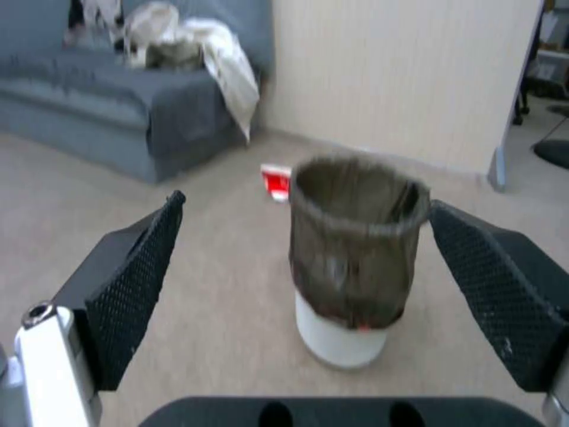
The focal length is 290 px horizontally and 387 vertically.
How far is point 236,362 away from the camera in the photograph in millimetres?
534

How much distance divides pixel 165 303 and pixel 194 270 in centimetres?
11.3

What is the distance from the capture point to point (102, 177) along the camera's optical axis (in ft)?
3.689

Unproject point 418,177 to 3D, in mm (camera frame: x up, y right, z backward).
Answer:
(124, 582, -1272)

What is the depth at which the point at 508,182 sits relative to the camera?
1.268m

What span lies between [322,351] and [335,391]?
5.3cm

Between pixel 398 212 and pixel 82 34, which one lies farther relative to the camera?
pixel 82 34

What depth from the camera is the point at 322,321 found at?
1.650 feet

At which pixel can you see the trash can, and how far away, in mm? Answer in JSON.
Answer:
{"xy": [353, 260], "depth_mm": 449}

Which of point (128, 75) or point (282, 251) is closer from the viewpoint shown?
point (282, 251)

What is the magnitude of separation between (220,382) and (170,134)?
29.90 inches

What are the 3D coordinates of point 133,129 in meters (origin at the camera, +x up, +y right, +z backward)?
(0.227, -0.545, -1.031)

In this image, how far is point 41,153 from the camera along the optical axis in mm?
1287

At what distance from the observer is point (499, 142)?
1.252 meters

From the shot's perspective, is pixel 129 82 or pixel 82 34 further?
pixel 82 34

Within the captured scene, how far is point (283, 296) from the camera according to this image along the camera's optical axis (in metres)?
0.684

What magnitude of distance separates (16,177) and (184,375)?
1.086 meters

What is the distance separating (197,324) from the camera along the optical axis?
0.599 metres
